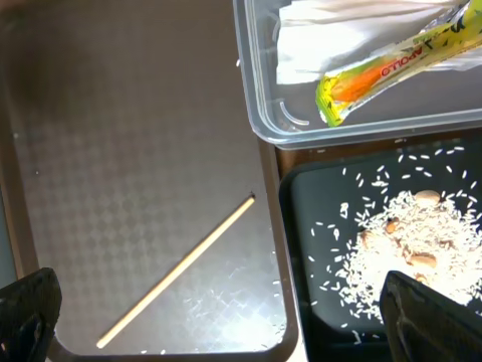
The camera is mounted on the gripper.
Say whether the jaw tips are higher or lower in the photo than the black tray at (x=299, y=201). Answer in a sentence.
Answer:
In the photo, the jaw tips appear lower than the black tray at (x=299, y=201).
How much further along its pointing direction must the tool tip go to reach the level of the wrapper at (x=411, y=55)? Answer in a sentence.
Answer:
Counting only the direction the gripper points, the wrapper at (x=411, y=55) is ahead of the jaw tips by 18.8 centimeters.
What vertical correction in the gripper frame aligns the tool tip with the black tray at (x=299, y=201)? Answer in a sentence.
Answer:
In gripper coordinates, the vertical correction needed to align with the black tray at (x=299, y=201) is 6.9 centimeters down.
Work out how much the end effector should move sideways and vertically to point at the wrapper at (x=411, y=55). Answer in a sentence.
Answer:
The lateral and vertical move bringing the gripper in line with the wrapper at (x=411, y=55) is 14.5 centimeters to the right and 5.5 centimeters up.
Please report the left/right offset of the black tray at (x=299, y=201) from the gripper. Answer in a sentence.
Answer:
The left/right displacement of the black tray at (x=299, y=201) relative to the tool tip is 7.4 centimeters to the right.
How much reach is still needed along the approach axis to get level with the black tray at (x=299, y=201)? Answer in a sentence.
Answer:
Along the tool axis, the black tray at (x=299, y=201) sits beyond the tool tip by 18.9 centimeters.
